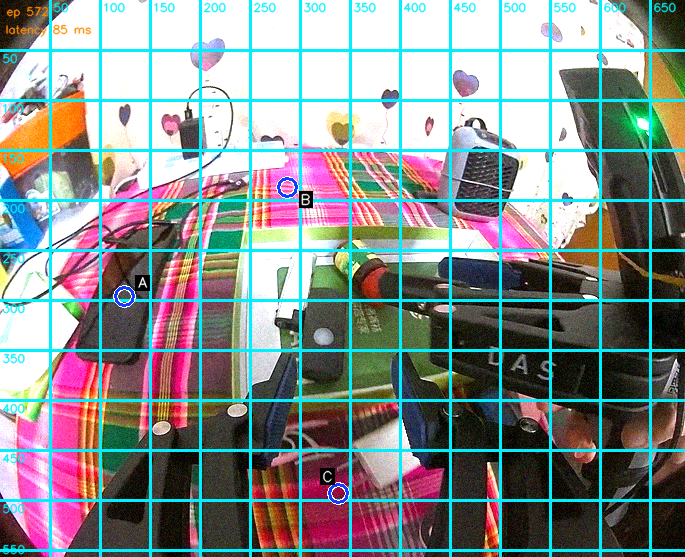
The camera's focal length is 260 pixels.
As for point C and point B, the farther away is point B.
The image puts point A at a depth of 18 cm.
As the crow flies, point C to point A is 23 cm.
